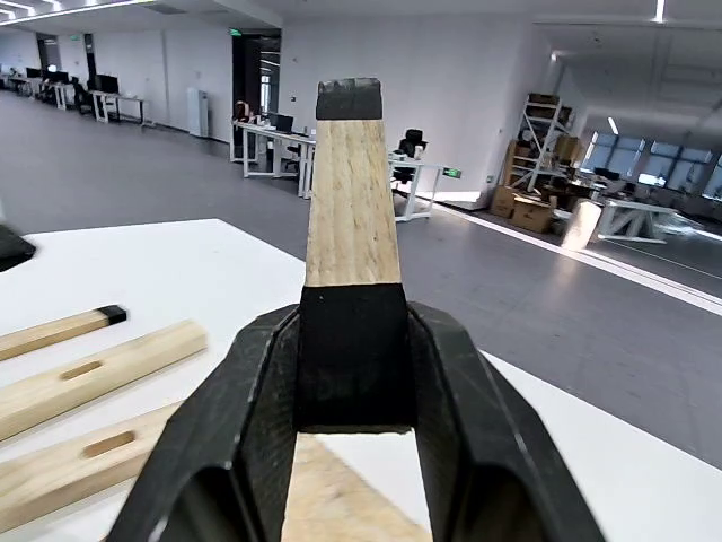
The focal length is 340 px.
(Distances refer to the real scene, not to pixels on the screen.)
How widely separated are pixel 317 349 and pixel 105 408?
0.28 m

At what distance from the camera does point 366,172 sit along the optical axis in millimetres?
116

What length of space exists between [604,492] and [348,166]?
0.34 meters

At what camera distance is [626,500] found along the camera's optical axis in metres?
0.28

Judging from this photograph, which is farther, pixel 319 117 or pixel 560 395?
pixel 560 395

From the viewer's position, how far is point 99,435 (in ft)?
0.75

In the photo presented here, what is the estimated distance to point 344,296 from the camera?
9.1cm

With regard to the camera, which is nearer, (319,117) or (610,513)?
(319,117)

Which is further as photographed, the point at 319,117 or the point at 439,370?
the point at 319,117

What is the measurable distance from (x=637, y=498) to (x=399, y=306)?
33.7cm

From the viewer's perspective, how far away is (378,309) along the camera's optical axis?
89 mm

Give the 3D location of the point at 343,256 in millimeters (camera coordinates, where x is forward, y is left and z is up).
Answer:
(99, 4, 10)

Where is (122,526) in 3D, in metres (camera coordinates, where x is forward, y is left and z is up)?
(0.044, 0.031, -0.031)

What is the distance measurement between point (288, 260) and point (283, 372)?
0.56 metres

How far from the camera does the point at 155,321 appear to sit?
38.9cm

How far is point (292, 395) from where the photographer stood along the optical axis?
0.257 feet

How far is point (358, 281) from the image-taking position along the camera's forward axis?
0.307ft

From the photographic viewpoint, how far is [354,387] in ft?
0.27

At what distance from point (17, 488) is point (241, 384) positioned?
0.23 metres

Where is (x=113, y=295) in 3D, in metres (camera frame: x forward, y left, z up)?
(0.422, 0.301, -0.004)

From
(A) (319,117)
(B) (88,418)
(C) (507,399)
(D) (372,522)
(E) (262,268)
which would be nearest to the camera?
(C) (507,399)

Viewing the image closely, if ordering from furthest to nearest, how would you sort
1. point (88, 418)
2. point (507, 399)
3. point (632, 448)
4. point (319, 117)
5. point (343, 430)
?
point (632, 448), point (88, 418), point (319, 117), point (343, 430), point (507, 399)

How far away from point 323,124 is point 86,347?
0.34m
